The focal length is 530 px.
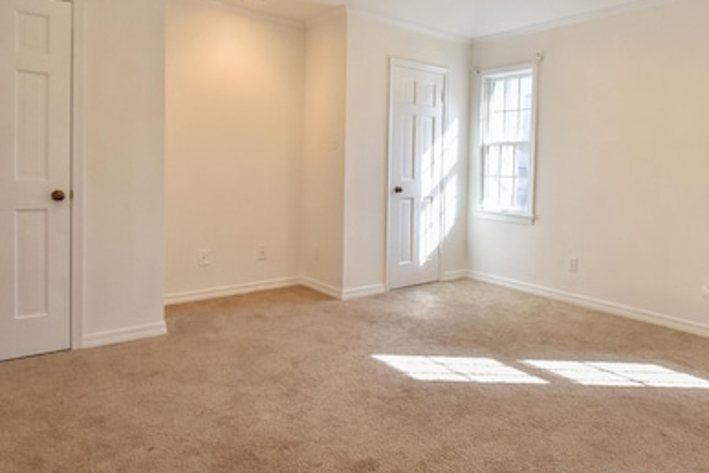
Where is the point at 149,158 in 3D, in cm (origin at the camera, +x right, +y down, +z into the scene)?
(-131, -53, 374)

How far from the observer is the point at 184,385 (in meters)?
3.05

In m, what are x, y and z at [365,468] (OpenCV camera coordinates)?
(0.06, 0.89, 2.17)

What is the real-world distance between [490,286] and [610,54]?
7.89 feet

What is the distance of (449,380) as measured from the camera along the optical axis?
2994mm

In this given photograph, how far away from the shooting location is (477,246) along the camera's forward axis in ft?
17.8

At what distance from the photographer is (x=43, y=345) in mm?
3584

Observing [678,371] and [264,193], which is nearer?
[678,371]

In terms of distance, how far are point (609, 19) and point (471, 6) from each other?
1339mm

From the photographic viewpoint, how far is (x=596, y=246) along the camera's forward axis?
14.0ft

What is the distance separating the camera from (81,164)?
3533 millimetres

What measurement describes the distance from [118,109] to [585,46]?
11.7ft

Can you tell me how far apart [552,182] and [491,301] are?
47.2 inches

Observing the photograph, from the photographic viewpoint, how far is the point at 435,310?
14.3 ft

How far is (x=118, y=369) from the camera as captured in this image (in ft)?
10.9

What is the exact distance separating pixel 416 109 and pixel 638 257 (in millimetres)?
2364

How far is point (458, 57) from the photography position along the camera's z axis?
17.0 ft

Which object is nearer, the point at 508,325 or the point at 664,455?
the point at 664,455

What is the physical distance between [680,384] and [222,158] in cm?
389

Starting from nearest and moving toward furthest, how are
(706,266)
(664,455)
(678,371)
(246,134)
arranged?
(664,455) < (678,371) < (706,266) < (246,134)

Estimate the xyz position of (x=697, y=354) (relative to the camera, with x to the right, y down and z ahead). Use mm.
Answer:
(2223, 770, 3222)

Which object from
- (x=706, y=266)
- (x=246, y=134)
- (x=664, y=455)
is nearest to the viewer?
(x=664, y=455)

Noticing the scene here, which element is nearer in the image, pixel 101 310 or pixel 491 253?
pixel 101 310
